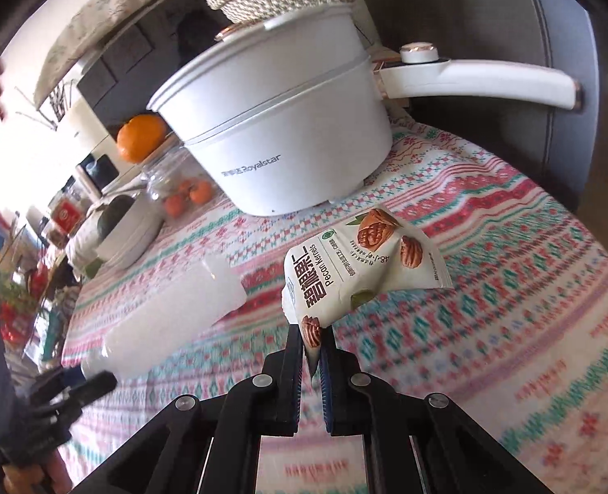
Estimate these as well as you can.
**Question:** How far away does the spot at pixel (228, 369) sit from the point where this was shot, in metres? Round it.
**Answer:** About 0.18 metres

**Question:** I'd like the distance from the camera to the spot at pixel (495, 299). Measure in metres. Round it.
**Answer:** About 0.12 metres

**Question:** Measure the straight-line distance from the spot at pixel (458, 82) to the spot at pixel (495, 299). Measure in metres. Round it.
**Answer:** About 0.18 metres

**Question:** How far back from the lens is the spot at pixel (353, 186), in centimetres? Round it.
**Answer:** About 23 centimetres

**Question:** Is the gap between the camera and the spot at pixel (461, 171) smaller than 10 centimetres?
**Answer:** No

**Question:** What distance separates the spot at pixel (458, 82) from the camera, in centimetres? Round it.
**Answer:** About 15 centimetres

